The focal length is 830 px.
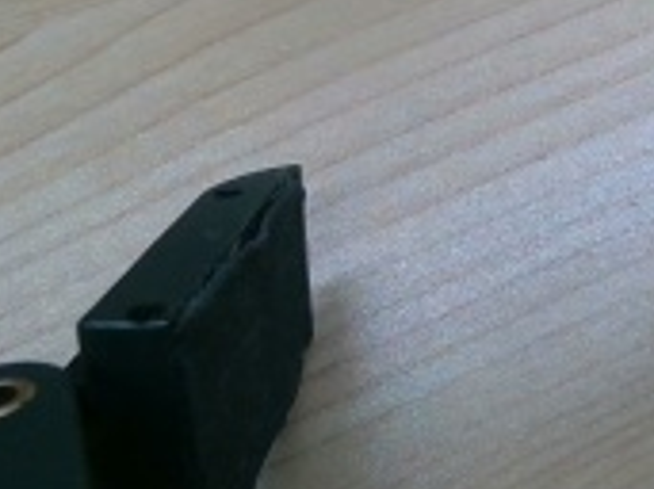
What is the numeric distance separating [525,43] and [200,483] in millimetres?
83

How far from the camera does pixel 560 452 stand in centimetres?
9.7

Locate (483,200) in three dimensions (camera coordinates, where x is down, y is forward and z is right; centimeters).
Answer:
(-0.6, 11.3, 2.2)

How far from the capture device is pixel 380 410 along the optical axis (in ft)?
0.339

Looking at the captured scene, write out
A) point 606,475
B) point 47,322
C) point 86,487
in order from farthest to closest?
point 47,322 → point 606,475 → point 86,487

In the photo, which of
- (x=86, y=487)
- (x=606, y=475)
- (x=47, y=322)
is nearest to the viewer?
(x=86, y=487)

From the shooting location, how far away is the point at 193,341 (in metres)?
0.067

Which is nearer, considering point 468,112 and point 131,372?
point 131,372

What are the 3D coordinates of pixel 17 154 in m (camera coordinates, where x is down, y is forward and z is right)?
(-0.013, 0.129, -0.043)

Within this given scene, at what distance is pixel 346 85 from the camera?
4.92 inches

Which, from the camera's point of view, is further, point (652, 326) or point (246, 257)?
point (652, 326)

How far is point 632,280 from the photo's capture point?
104 mm

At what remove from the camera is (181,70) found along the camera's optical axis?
0.131 meters

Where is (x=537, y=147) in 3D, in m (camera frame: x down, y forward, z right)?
(-0.014, 0.115, 0.030)

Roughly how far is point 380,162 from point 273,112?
0.061 ft

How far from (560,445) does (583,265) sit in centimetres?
2.4

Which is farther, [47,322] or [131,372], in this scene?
[47,322]

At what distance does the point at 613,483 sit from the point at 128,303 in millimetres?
59

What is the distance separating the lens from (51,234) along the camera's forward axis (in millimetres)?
122

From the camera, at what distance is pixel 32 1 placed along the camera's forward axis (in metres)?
0.142

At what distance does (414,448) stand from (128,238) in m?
0.049

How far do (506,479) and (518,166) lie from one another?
1.67 inches

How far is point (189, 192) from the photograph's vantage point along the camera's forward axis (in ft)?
0.398
